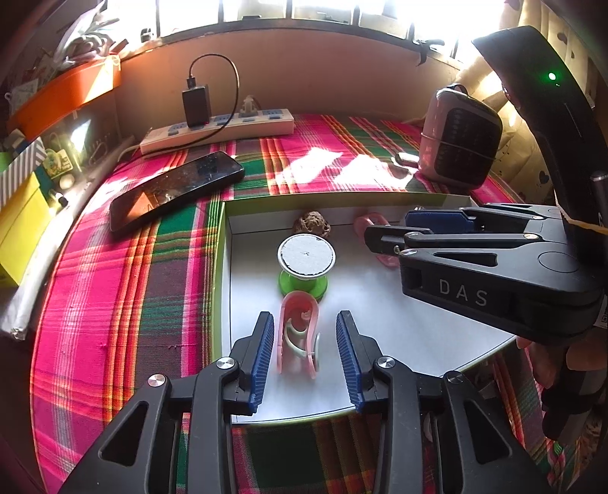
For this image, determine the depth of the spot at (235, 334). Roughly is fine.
13 cm
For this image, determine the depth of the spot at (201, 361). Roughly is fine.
12 cm
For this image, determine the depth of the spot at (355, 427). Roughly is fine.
10 cm
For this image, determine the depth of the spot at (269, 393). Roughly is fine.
11 cm
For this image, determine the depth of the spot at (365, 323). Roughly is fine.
14 cm
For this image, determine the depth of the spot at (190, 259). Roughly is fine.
17 cm
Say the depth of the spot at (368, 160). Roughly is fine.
29 cm
